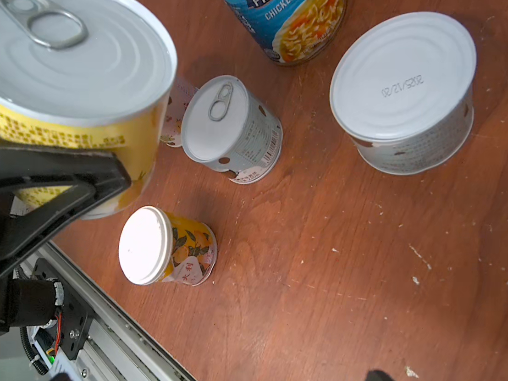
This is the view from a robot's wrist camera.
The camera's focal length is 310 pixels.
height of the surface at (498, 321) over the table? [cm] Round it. Around 0 cm
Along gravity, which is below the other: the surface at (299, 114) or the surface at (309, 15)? The surface at (299, 114)
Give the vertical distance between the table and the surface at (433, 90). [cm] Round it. Around 6 cm
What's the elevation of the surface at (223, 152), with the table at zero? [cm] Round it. Around 6 cm
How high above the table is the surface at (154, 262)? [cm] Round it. Around 7 cm
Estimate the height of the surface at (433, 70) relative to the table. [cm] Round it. Around 6 cm
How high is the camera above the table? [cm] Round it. Around 25 cm
